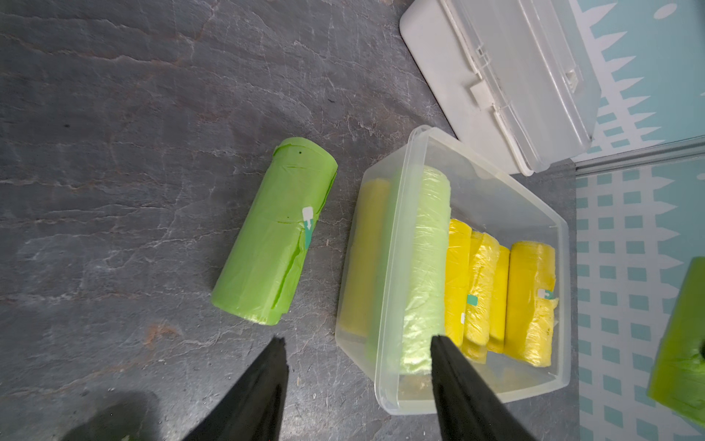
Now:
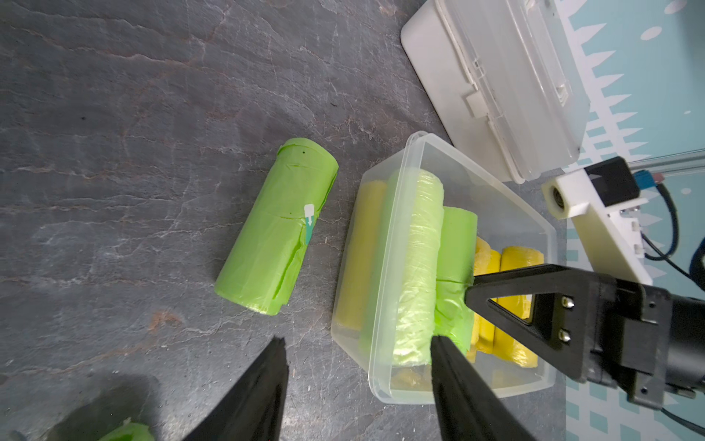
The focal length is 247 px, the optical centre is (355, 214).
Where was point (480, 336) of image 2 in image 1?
[491, 336]
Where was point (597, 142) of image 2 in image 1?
[608, 128]
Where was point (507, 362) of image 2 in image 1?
[518, 361]
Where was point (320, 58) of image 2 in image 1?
[315, 53]
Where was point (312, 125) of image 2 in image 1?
[309, 123]
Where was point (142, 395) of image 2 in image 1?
[140, 412]
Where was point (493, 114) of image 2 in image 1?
[499, 104]
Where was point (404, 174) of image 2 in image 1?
[407, 171]
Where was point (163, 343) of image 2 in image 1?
[160, 357]
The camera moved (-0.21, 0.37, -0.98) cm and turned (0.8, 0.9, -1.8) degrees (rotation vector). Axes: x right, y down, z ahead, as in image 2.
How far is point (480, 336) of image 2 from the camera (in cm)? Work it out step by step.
In image 1: (491, 336)
Lens distortion: small, but non-square pixels can throw off triangulation
Depth by eye ≈ 31.3 cm
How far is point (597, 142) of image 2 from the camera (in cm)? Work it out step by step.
In image 1: (608, 128)
Lens distortion: small
Without the rotation = (608, 128) rotated by (-0.8, -0.9, 1.8) degrees = (602, 141)
Disparity in x = 602 − 597 = 5 px, too small to triangulate
Depth by eye ≈ 60.0 cm
